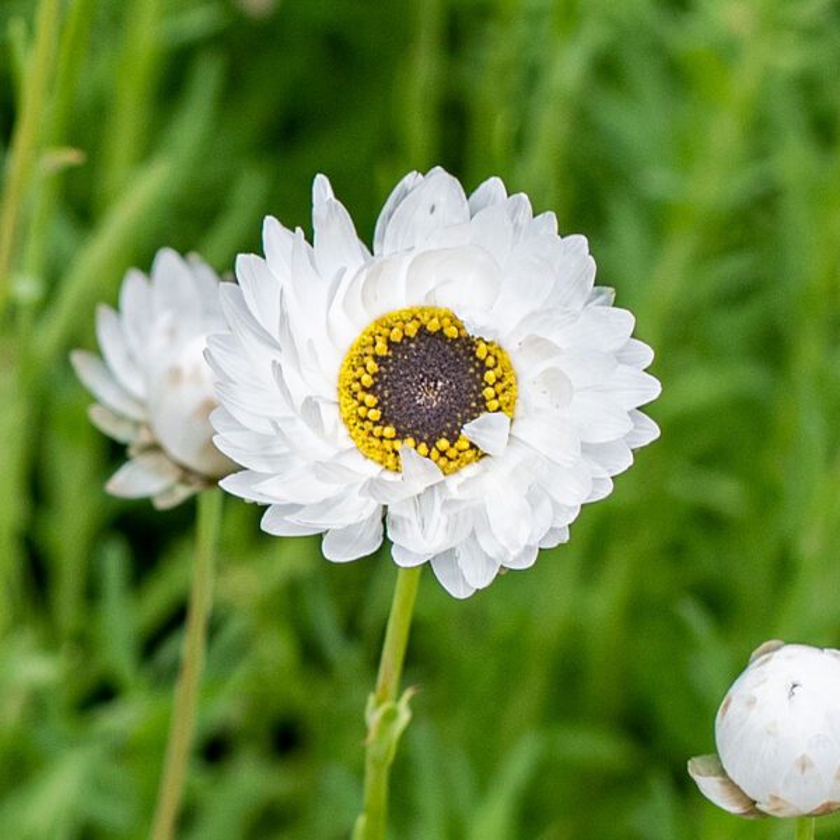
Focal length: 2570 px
### Give me a length estimate for the white flower bud at 158,380. (in m) Round it.
approximately 0.03 metres

### Checking: how far is the white flower bud at 158,380 from my camera right now in m? Round it.
approximately 0.26 metres

